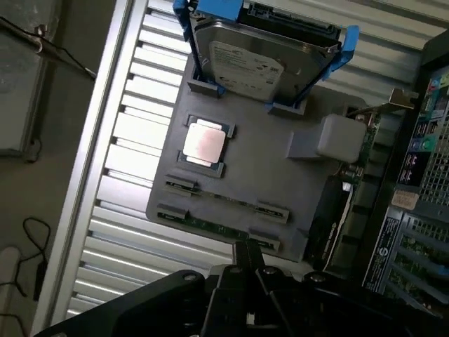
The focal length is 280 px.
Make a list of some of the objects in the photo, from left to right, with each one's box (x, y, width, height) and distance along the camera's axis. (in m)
1. black cable: [0, 217, 51, 81]; 1.228 m
2. gray plastic tray: [147, 60, 219, 200]; 0.326 m
3. gray plastic block: [156, 204, 31, 15]; 0.309 m
4. green RAM stick: [157, 212, 122, 39]; 0.315 m
5. gray plastic block: [166, 175, 30, 22]; 0.306 m
6. gray plastic block: [176, 150, 48, 28]; 0.317 m
7. silver CPU processor: [182, 119, 44, 48]; 0.312 m
8. gray plastic block: [184, 112, 51, 26]; 0.316 m
9. gray plastic block: [187, 79, 33, 19]; 0.294 m
10. silver CPU processor: [190, 11, 150, 94]; 0.210 m
11. gray plastic block: [248, 228, 33, 24]; 0.317 m
12. gray plastic block: [257, 201, 33, 23]; 0.307 m
13. gray plastic block: [268, 98, 39, 21]; 0.294 m
14. gray plastic block: [288, 114, 78, 49]; 0.186 m
15. black computer case: [351, 31, 98, 286]; 0.295 m

